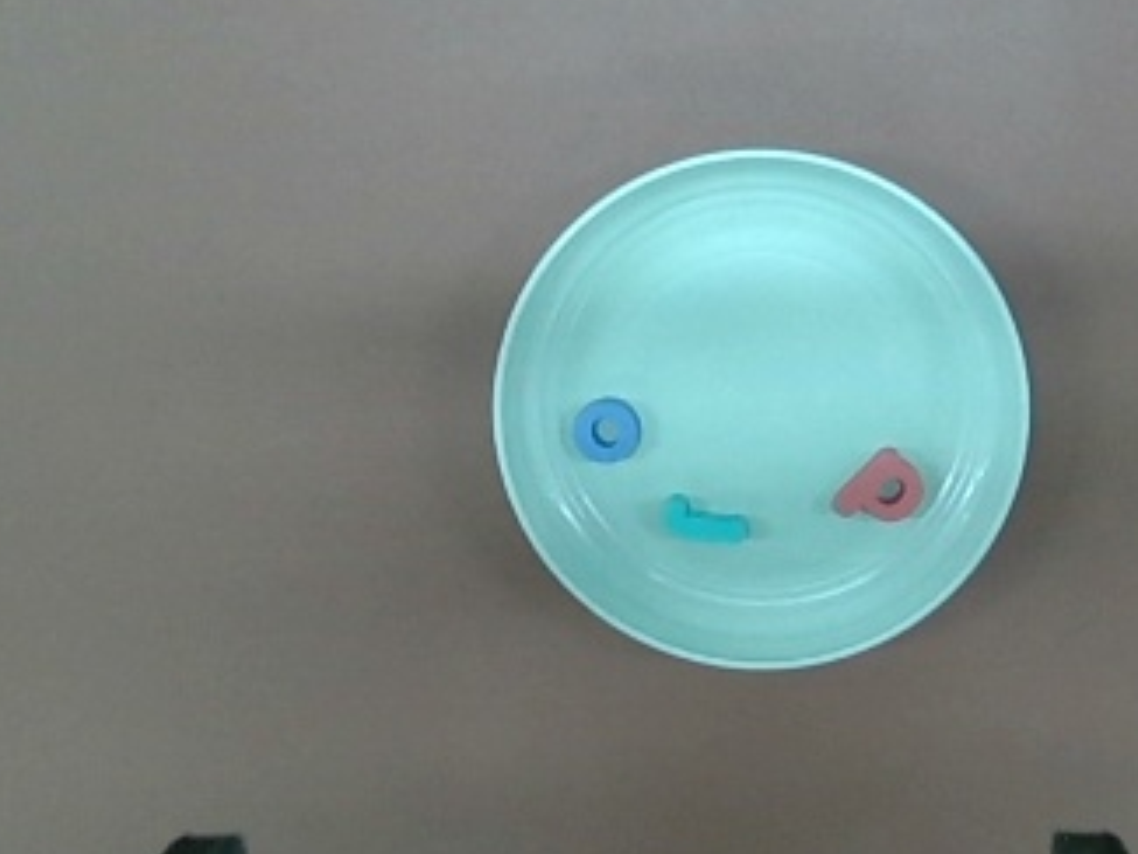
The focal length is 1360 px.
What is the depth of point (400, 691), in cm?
55.4
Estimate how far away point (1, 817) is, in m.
0.57
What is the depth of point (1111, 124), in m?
0.50
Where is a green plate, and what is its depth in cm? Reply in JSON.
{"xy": [779, 327], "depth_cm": 51.6}
